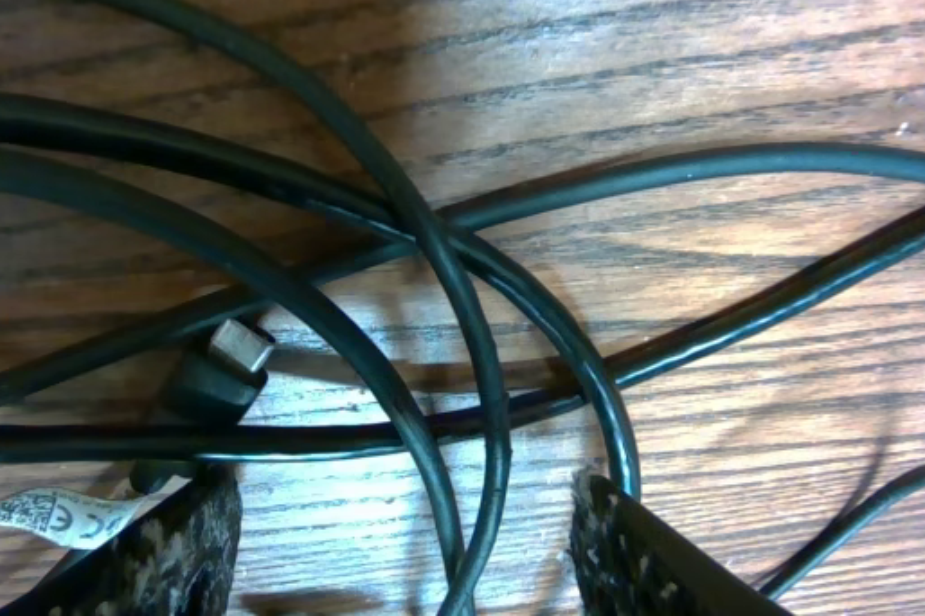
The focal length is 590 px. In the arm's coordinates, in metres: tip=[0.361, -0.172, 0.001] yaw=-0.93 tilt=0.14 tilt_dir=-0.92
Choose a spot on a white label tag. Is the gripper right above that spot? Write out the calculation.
White label tag: pixel (54, 512)
Where the gripper would land: (401, 462)
Offset right in the image ≈ -0.050 m
Offset up in the image ≈ 0.008 m (measured in the arm's xy plane; from this camera angle, the point appears below the landing spot)
Image right, in the arm's axes = (cos(yaw), sin(yaw)) = (cos(-0.93), sin(-0.93)) = (0.598, -0.802)
Image up, in the arm's axes = (-sin(yaw), cos(yaw)) = (0.802, 0.598)
Move = offset right × image right + offset up × image up = -0.050 × (0.598, -0.802) + 0.008 × (0.802, 0.598) = (-0.023, 0.045) m
Goal = tip + move = (0.361, -0.172) + (-0.023, 0.045) = (0.338, -0.127) m
Distance to move = √((-0.023)² + 0.045²) = 0.051 m
Lined up (within 0.02 m)? 0.051 ≥ 0.02, so no
